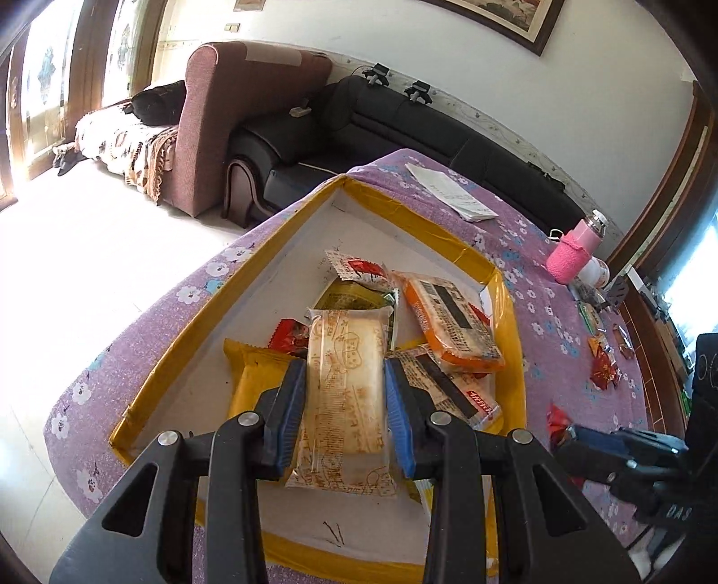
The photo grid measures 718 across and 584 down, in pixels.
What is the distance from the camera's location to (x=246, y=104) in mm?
1021

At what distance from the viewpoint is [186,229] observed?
4.130ft

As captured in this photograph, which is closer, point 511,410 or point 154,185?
point 511,410

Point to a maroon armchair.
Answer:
[224,112]

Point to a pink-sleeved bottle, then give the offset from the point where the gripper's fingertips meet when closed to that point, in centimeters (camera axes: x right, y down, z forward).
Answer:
(572, 251), offset (47.7, -12.5, 30.2)

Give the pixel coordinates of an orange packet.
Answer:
[453, 323]

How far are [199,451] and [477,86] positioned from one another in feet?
6.296

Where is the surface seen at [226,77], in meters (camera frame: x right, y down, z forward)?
(-0.491, -0.894, 0.801)

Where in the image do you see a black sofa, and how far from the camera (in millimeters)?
[404,121], 1290 millimeters

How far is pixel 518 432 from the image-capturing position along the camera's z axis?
63 millimetres

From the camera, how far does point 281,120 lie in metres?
1.193

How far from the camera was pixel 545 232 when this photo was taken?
1.308 metres

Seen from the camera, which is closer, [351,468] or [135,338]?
[351,468]

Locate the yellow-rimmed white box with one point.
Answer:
(188, 332)

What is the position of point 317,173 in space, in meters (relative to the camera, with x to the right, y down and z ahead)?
(-0.134, -0.562, 1.193)

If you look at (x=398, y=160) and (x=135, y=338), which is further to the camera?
(x=398, y=160)

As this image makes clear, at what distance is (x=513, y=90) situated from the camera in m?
1.099

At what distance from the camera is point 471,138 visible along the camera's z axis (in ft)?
4.127

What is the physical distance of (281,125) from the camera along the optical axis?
1.166 m

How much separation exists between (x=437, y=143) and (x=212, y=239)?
1303 millimetres

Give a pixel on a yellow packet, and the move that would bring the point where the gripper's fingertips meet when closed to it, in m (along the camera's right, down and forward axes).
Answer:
(258, 382), offset (-0.045, 0.010, 0.003)

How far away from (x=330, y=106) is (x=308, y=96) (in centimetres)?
18.2

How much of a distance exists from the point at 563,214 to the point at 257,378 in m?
1.838
